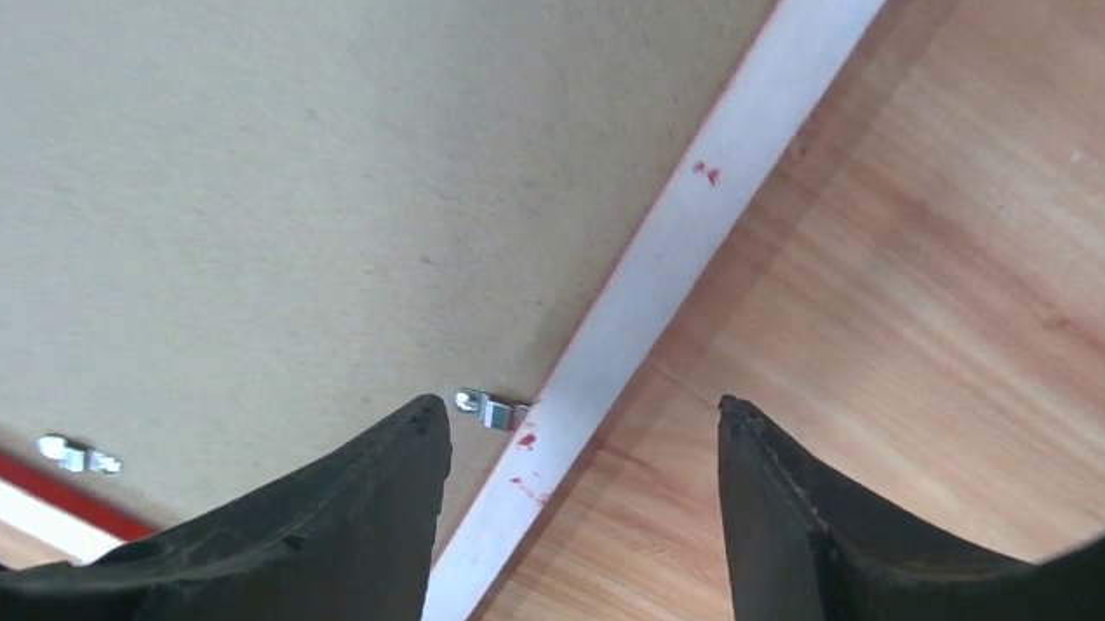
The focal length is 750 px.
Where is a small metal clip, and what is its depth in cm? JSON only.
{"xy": [80, 460], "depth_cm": 21.4}
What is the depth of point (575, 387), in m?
0.171
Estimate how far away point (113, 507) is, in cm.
22.2
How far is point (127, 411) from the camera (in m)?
0.207
